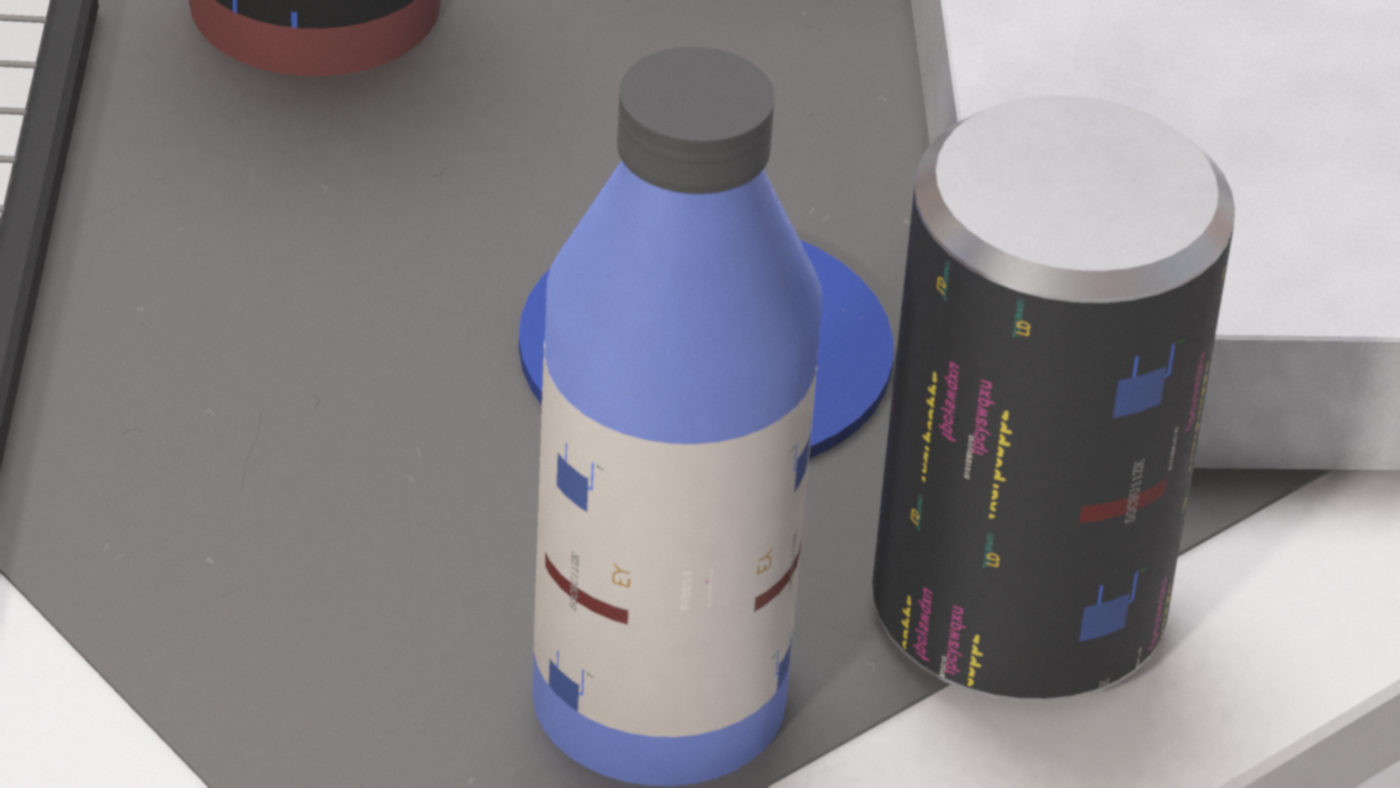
Q: Q: distance between the can at (1048, 394) and the bottle at (675, 437)? I need it in centimetres.
A: 8.1 centimetres
Q: Camera distance of the can at (1048, 394)? I need it in centimetres.
A: 87.9 centimetres
Q: Work out whether pixel (604, 342) or pixel (1298, 209) is the more distant one.
A: pixel (1298, 209)
Q: the bottle at (675, 437) or pixel (556, 69) nearer to camera
A: the bottle at (675, 437)
Q: Please compute the straight-line distance between pixel (195, 86) and pixel (76, 530). I need it in centimetres.
A: 16.6 centimetres
Q: Find the depth of pixel (195, 86). I need it in centimetres.
A: 109.4 centimetres
